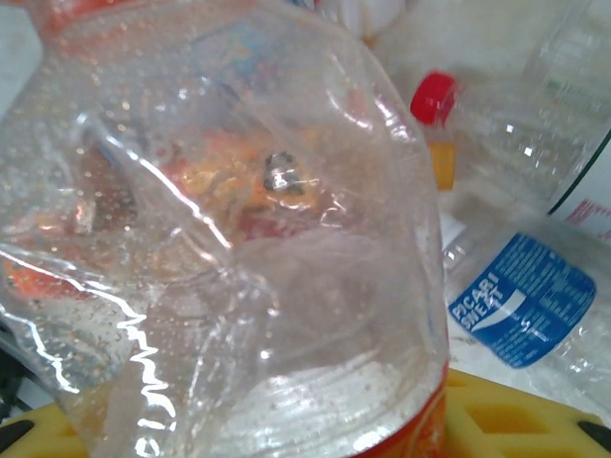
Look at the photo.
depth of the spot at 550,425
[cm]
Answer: approx. 6.2 cm
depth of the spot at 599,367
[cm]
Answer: approx. 22.3 cm
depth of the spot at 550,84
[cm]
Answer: approx. 21.8 cm
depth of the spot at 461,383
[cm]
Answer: approx. 7.7 cm
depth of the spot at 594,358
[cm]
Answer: approx. 22.4 cm
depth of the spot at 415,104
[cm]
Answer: approx. 24.1 cm
